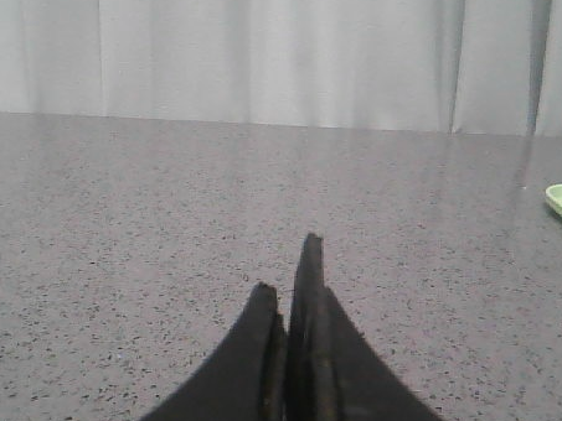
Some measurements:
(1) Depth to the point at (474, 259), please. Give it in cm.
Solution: Approximately 40.8 centimeters.
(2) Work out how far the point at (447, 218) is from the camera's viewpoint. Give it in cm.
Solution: Approximately 48.0 centimeters.
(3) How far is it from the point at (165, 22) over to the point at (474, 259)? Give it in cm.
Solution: Approximately 49.5 centimeters.
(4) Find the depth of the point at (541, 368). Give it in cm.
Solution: Approximately 29.5 centimeters.
